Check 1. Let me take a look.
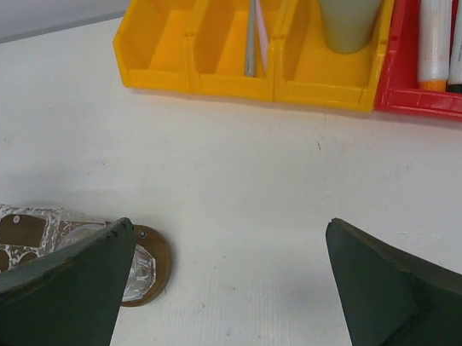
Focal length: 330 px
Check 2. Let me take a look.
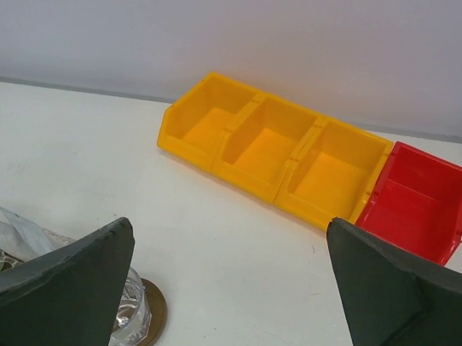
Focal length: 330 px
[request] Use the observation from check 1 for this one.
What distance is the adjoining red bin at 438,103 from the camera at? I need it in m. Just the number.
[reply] 0.358
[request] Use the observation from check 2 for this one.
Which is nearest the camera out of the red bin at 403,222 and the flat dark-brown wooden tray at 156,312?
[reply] flat dark-brown wooden tray
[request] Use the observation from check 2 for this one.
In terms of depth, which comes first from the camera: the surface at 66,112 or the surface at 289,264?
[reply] surface at 289,264
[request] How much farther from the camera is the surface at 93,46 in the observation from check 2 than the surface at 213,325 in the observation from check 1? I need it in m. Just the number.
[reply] 0.313
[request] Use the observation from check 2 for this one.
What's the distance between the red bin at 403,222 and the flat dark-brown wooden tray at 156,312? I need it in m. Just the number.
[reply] 0.400
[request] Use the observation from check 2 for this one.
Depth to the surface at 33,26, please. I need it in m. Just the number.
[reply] 0.688
